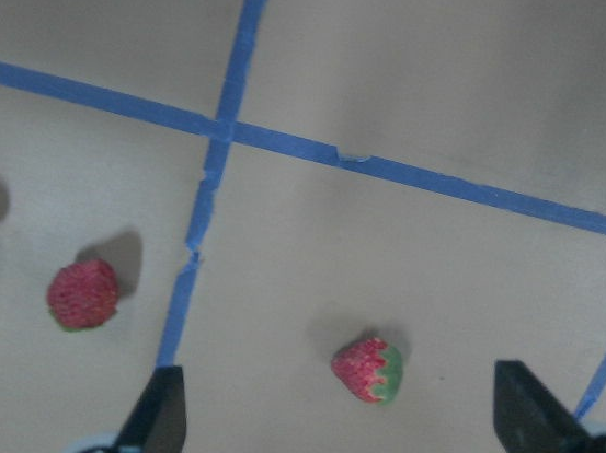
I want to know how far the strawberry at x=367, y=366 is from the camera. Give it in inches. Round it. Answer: Approximately 10 inches
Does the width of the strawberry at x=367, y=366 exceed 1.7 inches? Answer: No
